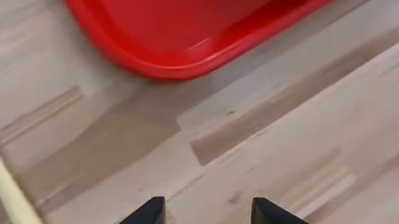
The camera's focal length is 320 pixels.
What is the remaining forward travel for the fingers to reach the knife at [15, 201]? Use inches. Around 4.0 in
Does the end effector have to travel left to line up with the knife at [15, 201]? Yes
